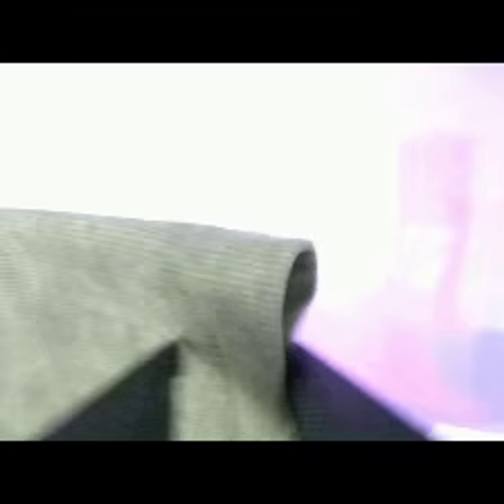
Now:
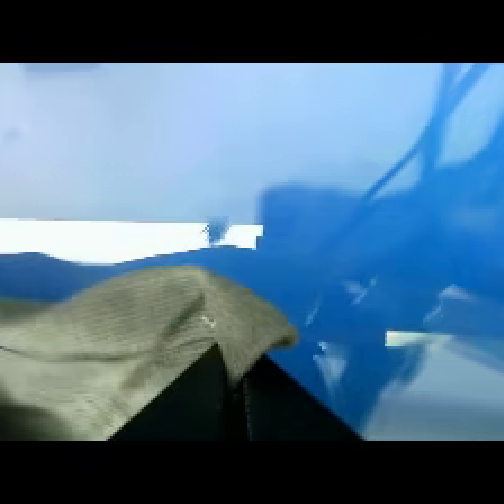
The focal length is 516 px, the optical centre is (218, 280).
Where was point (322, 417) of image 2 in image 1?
on the gripper
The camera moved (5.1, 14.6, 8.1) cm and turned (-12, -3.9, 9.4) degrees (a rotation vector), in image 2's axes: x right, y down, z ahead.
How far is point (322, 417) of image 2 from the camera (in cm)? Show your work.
In image 1: it moves with the camera, so can't triangulate
Estimated depth ≈ 11.2 cm
